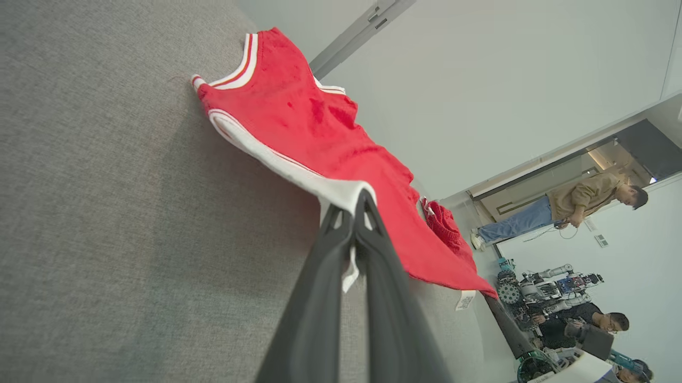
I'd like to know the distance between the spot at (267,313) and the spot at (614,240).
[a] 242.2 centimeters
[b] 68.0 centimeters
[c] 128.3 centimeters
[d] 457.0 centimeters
d

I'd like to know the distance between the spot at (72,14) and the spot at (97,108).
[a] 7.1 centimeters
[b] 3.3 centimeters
a

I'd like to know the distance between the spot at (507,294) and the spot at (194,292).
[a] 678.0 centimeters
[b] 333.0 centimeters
b

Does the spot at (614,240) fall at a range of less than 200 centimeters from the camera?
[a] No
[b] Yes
a

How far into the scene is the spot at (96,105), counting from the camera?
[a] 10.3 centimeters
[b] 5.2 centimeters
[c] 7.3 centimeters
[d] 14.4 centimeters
d

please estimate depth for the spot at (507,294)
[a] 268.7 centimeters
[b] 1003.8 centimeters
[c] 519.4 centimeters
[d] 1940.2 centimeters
a

